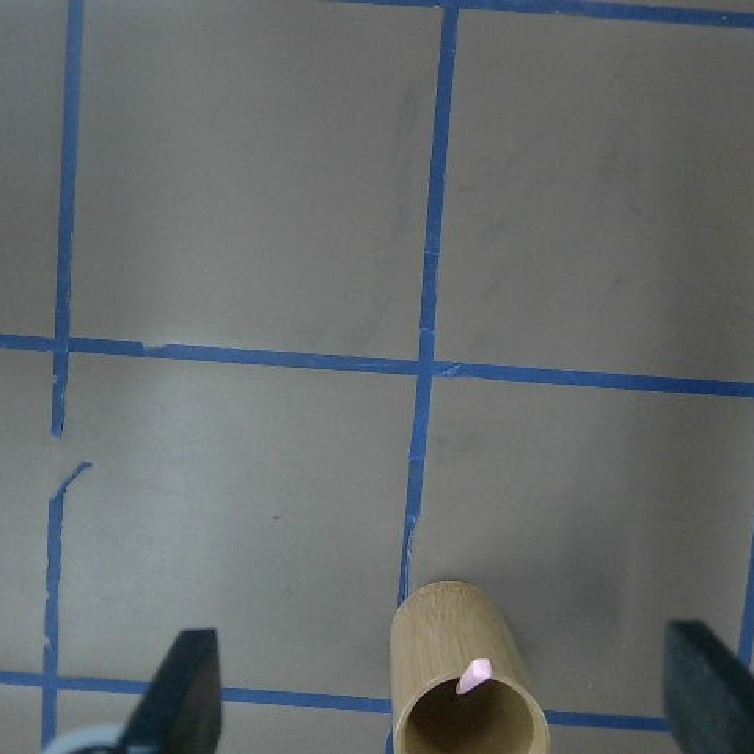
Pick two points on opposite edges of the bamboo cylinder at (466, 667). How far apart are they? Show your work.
Real size ≈ 7.7 cm
Edge pixels: (391, 667), (522, 667)
Size in the image = 522 − 391 = 131 px
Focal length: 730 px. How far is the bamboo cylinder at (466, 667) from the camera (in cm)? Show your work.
Distance = focal length × real size / size in the image = 730 × 7.7 / 131 = 42.9 cm
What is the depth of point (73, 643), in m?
0.511
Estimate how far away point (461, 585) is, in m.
0.498
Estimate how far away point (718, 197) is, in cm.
47.7
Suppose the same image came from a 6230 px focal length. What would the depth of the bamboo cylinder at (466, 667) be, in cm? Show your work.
Distance = focal length × real size / size in the image = 6230 × 7.7 / 131 = 366.2 cm
